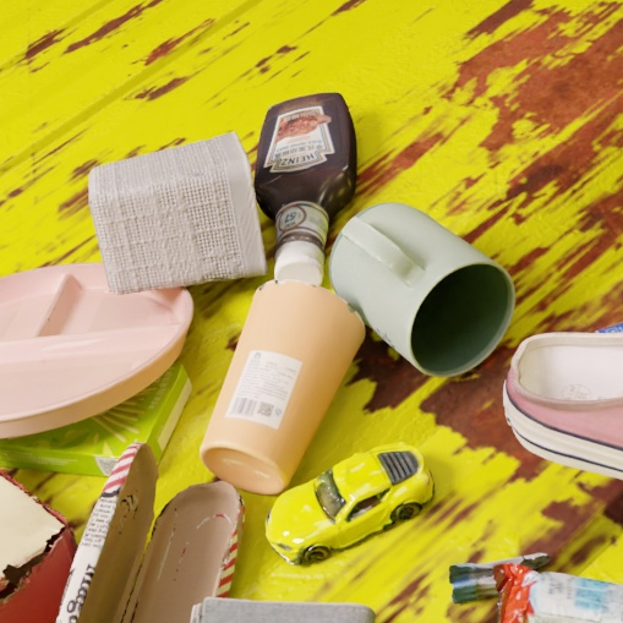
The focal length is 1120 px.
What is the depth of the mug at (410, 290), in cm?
72.0
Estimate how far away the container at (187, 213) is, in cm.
81.6
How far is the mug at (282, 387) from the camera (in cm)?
71.2
